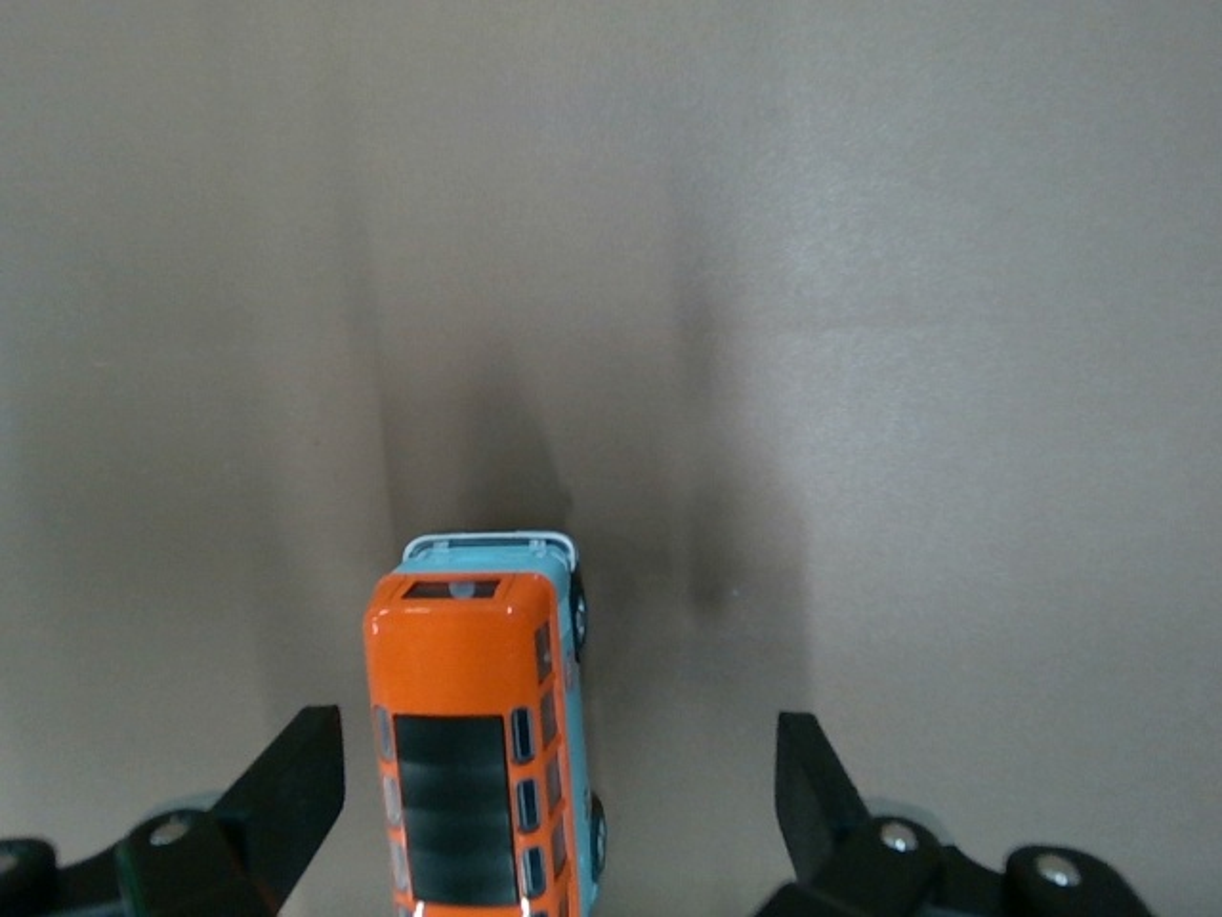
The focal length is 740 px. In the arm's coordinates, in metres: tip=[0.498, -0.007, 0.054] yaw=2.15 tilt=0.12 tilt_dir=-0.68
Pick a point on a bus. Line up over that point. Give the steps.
Bus: at (478, 746)
Where the gripper would land: (579, 692)
Gap right in the image ≈ -0.018 m
Gap up in the image ≈ -0.002 m
Image right, in the arm's axes = (cos(yaw), sin(yaw)) = (cos(2.15), sin(2.15)) = (-0.547, 0.837)
Image up, in the arm's axes = (-sin(yaw), cos(yaw)) = (-0.837, -0.547)
Move = gap right × image right + gap up × image up = -0.018 × (-0.547, 0.837) + (-0.002) × (-0.837, -0.547) = (0.012, -0.014) m
Goal = tip + move = (0.498, -0.007) + (0.012, -0.014) = (0.510, -0.021) m
Distance to move = √(0.012² + (-0.014)²) = 0.018 m
Lined up before the move (within 0.02 m)? 0.018 < 0.02, so yes
